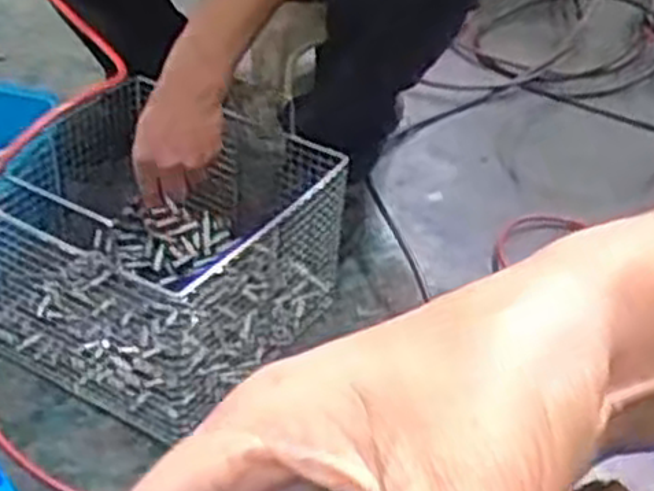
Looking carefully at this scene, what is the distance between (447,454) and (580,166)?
4.506 ft

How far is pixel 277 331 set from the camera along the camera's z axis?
3.840 ft

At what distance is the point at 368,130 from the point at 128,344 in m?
0.369

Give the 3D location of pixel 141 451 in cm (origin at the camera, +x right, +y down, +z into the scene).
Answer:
(-18.6, 20.8, 101.0)

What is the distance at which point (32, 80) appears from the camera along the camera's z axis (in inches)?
70.44

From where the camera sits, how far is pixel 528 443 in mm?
194

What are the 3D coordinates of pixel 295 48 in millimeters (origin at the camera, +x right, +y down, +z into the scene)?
(-46, -287, 1477)

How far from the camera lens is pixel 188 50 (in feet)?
3.445

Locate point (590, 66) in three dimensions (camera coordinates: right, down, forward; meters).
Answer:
(0.459, -0.312, 1.765)

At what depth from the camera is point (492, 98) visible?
1.677 metres

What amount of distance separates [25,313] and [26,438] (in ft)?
0.566

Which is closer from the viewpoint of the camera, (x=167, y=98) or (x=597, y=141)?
(x=167, y=98)

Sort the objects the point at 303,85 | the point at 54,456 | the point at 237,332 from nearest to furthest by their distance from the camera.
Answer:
the point at 54,456 < the point at 237,332 < the point at 303,85

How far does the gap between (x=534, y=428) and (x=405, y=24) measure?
883 millimetres

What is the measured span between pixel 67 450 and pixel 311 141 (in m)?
0.415

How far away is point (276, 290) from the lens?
1.206 m

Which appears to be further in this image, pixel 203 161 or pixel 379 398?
pixel 203 161

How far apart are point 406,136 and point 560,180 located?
9.52 inches

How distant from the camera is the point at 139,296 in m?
1.184

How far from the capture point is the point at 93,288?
3.897 ft

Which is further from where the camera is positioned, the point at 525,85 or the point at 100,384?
the point at 525,85

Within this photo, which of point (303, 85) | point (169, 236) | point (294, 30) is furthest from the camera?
point (303, 85)

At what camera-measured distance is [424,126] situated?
158.8 centimetres
